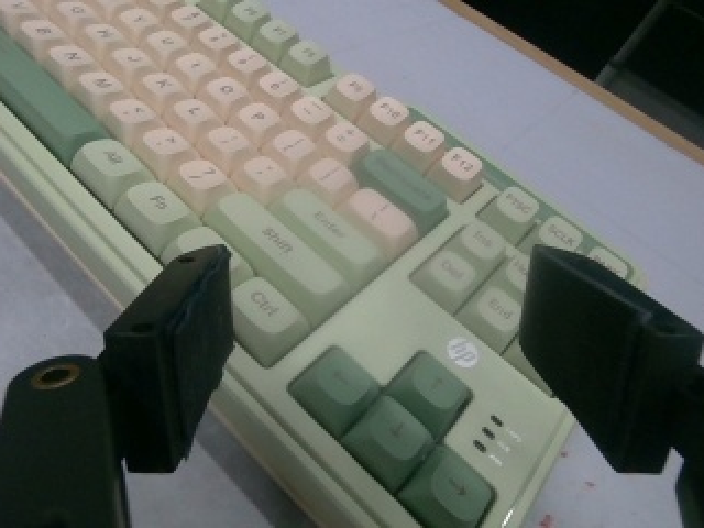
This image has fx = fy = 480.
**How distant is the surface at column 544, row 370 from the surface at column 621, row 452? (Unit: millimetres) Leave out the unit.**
22

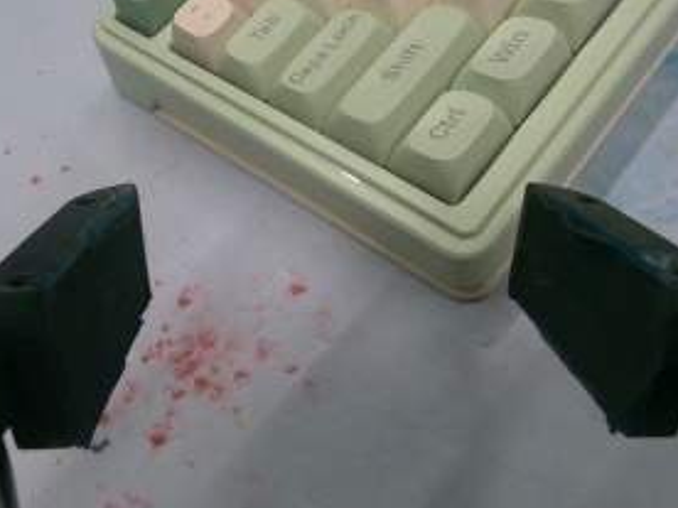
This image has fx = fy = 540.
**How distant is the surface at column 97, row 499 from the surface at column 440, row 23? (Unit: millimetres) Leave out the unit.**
139

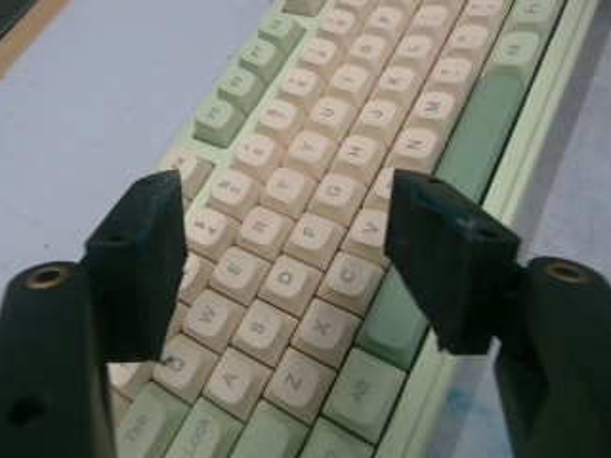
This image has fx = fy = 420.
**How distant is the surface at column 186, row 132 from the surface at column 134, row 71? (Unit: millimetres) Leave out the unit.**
124

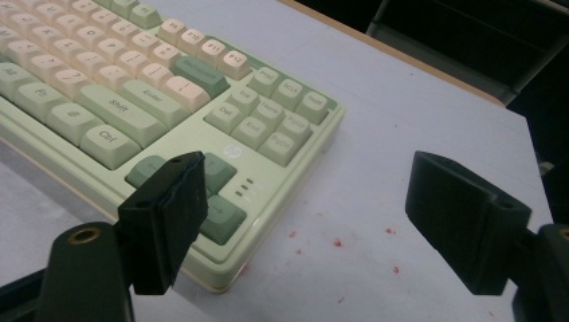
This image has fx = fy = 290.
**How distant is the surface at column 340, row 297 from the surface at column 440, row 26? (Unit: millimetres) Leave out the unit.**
1639

